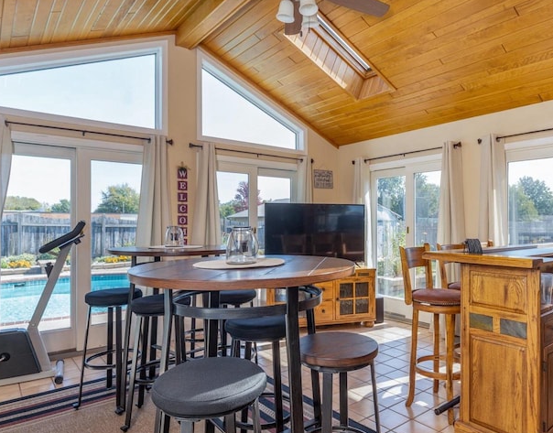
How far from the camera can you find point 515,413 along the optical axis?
1986mm

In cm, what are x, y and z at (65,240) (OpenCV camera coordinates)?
(-157, 18, 298)

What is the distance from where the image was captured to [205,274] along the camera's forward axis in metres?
1.53

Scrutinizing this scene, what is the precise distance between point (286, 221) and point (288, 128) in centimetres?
141

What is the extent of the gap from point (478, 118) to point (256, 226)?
8.99 feet

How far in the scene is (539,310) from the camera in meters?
1.90

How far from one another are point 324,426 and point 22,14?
11.1 ft

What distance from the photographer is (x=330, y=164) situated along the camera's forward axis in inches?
219

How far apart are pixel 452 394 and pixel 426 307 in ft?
2.33

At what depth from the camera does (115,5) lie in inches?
128

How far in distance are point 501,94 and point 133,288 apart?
3612mm

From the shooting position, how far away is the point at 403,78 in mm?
3889

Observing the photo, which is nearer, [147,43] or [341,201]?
[147,43]

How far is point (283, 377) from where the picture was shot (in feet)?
10.5

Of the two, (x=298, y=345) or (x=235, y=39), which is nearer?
(x=298, y=345)

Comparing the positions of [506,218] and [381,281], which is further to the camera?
[381,281]

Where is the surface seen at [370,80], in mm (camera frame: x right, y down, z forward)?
(1028, -1492, 4350)

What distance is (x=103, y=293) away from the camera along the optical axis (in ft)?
9.30

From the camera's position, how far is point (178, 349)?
2.13 m

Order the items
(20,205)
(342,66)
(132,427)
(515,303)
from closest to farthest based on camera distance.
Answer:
(515,303) < (132,427) < (20,205) < (342,66)

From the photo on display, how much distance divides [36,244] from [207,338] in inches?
106

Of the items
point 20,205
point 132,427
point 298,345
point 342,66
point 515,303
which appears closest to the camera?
point 298,345

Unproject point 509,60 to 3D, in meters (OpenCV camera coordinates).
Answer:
(1.93, -1.29, 3.28)
